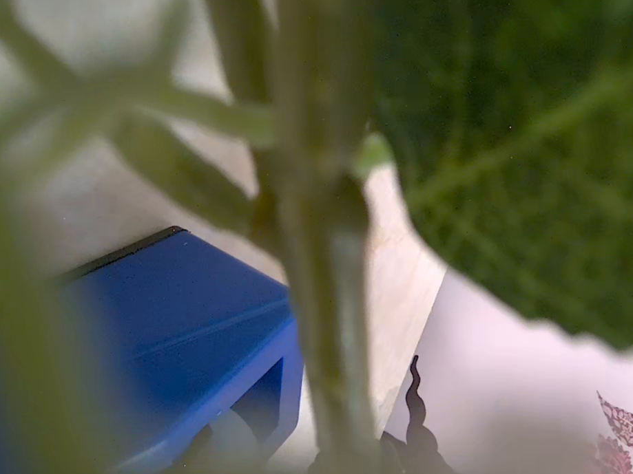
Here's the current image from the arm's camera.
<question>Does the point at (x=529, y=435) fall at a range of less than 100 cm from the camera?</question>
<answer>Yes</answer>
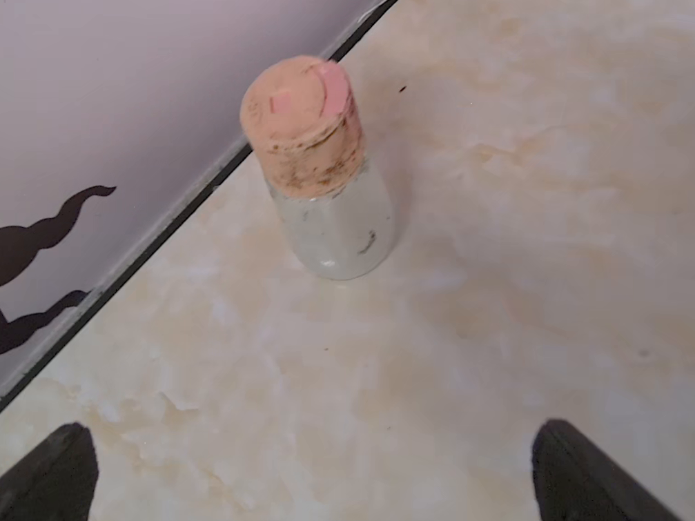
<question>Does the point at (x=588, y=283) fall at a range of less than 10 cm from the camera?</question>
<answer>No</answer>
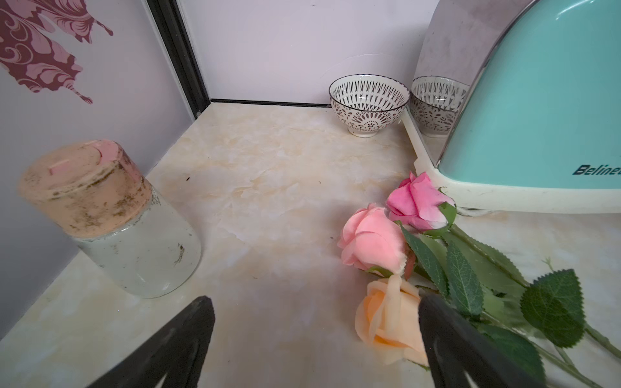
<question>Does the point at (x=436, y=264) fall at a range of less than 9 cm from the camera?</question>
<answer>No</answer>
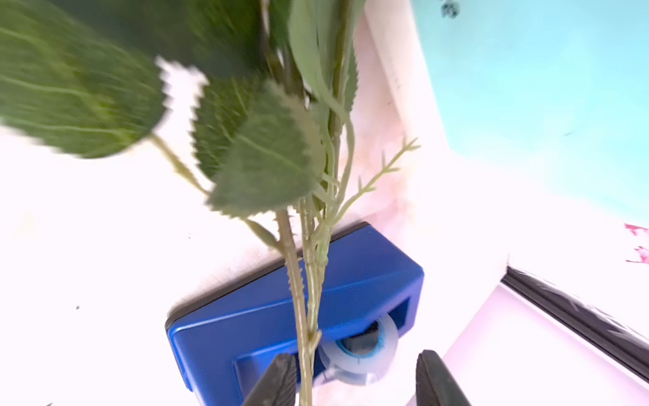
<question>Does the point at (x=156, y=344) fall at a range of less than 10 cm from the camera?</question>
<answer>No</answer>
